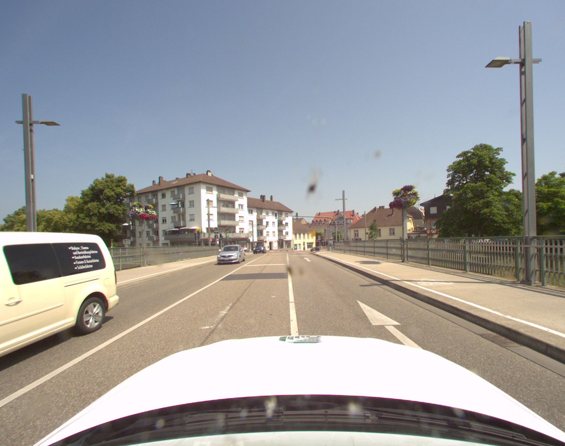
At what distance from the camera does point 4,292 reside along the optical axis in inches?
133

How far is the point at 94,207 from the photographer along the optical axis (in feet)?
180

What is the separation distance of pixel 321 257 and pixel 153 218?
14.3 meters

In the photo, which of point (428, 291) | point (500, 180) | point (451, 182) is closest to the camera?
point (428, 291)

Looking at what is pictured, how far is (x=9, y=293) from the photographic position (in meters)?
3.42

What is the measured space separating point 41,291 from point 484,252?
36.7 ft

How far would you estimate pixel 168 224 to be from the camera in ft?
195

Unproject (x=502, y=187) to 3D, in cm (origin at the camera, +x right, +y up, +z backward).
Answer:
(2533, 402, -2853)

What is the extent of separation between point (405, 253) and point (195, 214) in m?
47.9

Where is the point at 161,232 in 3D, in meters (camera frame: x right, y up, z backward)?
(-27.66, -2.33, -60.85)

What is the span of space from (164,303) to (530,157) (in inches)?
411

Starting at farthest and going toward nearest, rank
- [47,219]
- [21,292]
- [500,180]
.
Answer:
[47,219] > [500,180] > [21,292]

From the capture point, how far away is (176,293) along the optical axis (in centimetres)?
801

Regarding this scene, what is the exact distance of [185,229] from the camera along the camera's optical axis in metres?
56.3

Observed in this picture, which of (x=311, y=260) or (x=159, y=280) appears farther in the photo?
(x=311, y=260)

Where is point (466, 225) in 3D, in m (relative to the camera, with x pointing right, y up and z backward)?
(21.50, -0.36, -28.88)

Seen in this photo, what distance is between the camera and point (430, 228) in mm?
53103

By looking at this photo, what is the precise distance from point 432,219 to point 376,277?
5150 centimetres

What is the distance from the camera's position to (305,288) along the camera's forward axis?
7.92 meters

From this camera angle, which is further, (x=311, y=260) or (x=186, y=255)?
(x=186, y=255)

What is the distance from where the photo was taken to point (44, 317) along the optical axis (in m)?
3.82

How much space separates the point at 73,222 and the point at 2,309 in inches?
2669
